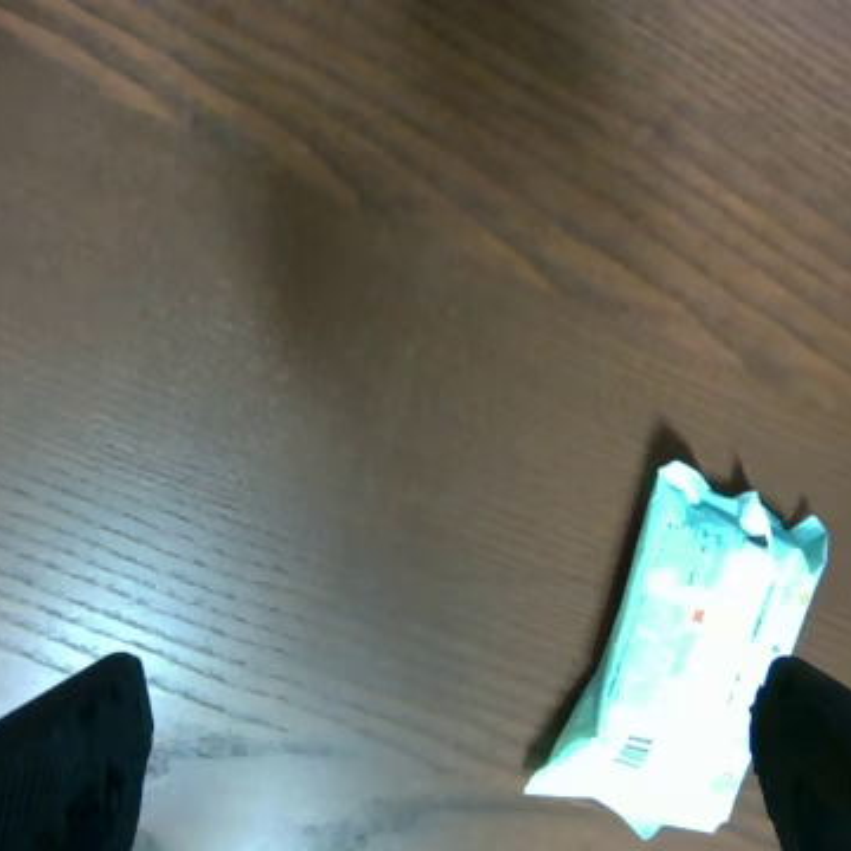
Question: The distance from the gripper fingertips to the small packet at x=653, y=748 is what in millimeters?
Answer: 212 millimetres.

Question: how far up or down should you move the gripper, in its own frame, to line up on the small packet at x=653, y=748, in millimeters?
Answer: 153 millimetres down.

